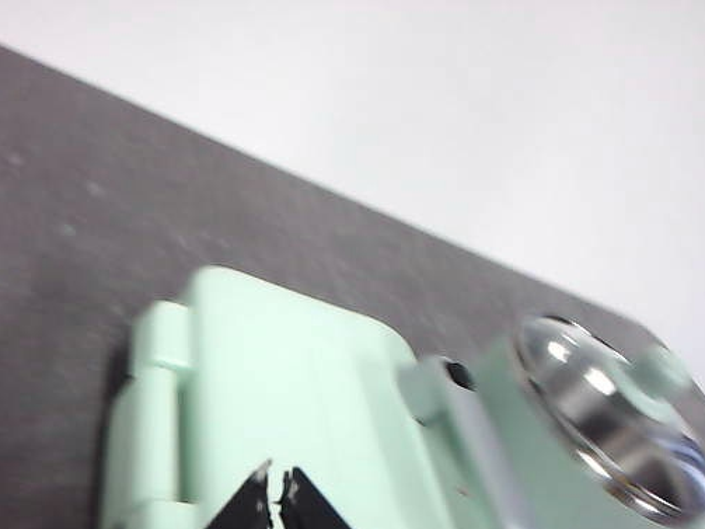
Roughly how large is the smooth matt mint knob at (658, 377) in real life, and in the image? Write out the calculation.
Actual size: about 2.8 cm
Edges: (644, 392), (677, 358)
Size in pixels = sqrt((677 - 644)^2 + (392 - 358)^2) = 47 px
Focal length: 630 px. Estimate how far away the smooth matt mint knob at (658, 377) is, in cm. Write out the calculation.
Distance = focal length * actual size / size in pixels = 630 * 2.8 / 47 = 37.5 cm
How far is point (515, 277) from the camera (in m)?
0.92
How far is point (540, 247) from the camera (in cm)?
93.4
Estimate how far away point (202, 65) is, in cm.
66.7
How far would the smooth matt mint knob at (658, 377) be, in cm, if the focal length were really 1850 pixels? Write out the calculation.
Distance = focal length * actual size / size in pixels = 1850 * 2.8 / 47 = 110.2 cm
